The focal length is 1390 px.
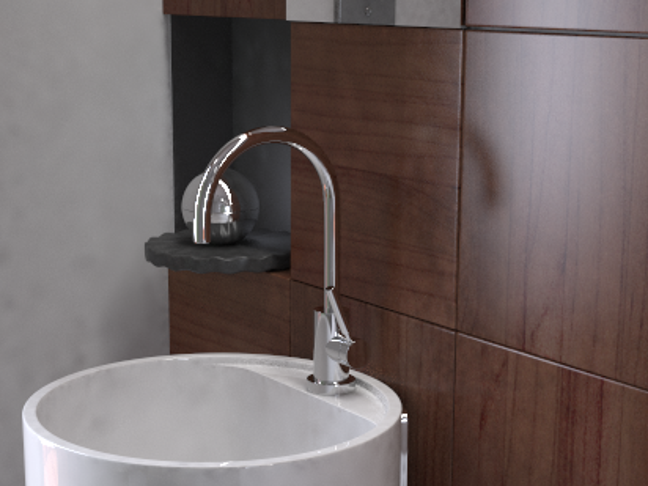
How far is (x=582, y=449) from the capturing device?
53.6 inches

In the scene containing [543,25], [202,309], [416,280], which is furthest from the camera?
[202,309]

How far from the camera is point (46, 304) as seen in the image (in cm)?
190

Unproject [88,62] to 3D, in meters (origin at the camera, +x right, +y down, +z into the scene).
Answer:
(-0.32, -0.24, 1.89)

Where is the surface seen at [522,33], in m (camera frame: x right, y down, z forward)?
(0.19, -0.20, 1.37)

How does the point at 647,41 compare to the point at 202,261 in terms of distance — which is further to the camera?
the point at 202,261

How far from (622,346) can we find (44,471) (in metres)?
0.59

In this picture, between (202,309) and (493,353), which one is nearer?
(493,353)

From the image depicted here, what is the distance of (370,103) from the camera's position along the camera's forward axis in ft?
5.18

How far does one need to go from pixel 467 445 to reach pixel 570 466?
152 millimetres

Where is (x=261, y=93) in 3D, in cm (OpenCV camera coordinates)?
(-9, -21, 197)

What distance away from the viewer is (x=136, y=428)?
1.70 metres

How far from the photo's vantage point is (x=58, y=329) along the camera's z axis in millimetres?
1921

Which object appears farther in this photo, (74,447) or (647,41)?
(74,447)

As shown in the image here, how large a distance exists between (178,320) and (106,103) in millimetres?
327

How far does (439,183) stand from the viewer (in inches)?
58.9

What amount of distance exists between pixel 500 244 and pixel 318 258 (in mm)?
327

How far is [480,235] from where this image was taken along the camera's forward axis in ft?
4.76

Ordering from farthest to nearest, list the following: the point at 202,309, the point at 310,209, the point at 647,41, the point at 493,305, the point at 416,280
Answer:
the point at 202,309
the point at 310,209
the point at 416,280
the point at 493,305
the point at 647,41

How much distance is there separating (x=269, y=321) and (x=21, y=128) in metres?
0.42

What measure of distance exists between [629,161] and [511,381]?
0.28 m

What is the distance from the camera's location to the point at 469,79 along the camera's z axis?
1.44 meters

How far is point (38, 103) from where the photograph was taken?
1.85 meters
